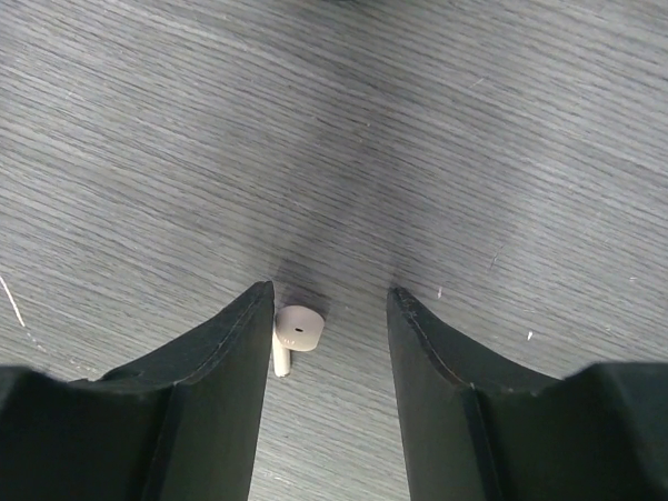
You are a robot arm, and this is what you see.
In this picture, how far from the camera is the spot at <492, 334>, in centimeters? 15.0 centimeters
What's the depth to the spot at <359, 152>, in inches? 5.4 inches
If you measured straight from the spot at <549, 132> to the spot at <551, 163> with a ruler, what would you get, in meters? 0.009 meters
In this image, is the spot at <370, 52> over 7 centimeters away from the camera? Yes
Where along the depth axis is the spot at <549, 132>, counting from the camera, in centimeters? 12.7 centimeters
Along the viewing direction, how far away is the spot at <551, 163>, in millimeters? 130 millimeters
